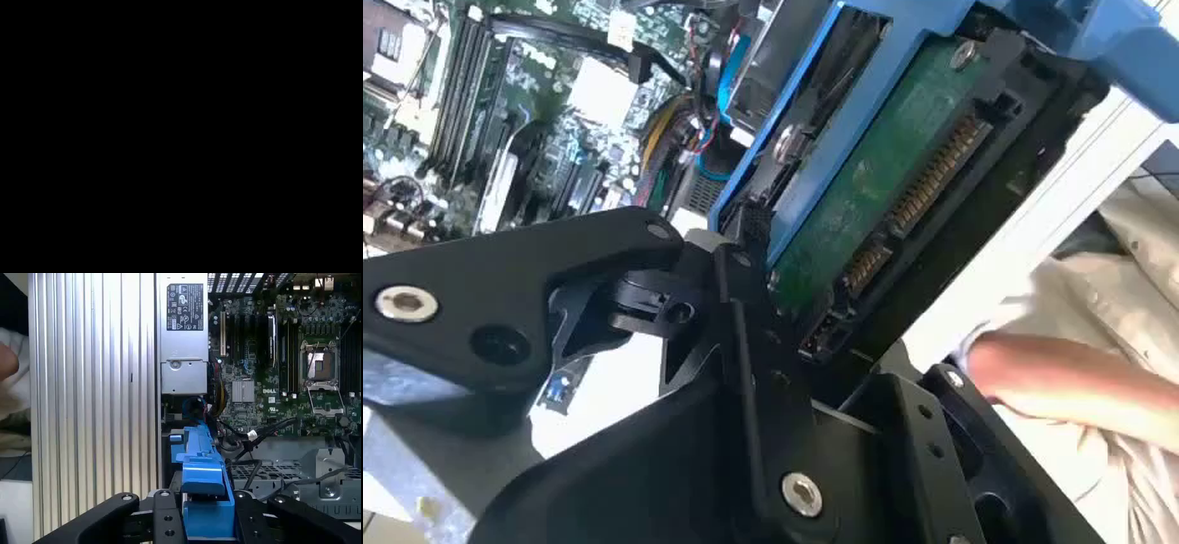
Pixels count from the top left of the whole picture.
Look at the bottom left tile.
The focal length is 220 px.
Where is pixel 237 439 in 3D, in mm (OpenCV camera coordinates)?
(115, 57, 450)

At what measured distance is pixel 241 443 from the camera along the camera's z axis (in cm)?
44.9

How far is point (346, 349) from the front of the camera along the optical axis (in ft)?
1.444

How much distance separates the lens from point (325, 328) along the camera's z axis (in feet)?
1.441

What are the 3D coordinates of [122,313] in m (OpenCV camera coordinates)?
(-0.123, -0.204, 0.468)

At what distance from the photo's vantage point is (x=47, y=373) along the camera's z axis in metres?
0.474

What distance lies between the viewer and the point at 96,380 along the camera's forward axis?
0.473 metres

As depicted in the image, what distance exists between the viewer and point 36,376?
474 mm

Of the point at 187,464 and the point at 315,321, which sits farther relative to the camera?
the point at 315,321

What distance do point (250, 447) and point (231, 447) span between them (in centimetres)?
4.1

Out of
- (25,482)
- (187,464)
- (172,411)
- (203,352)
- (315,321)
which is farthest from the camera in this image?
(25,482)

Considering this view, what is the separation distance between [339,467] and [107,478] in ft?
1.454

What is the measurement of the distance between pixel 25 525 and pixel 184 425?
1.958 feet

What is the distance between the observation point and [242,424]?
0.452m

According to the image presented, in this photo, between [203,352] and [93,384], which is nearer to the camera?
[203,352]

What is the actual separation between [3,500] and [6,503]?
0.44 inches

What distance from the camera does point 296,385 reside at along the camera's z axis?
0.441 meters
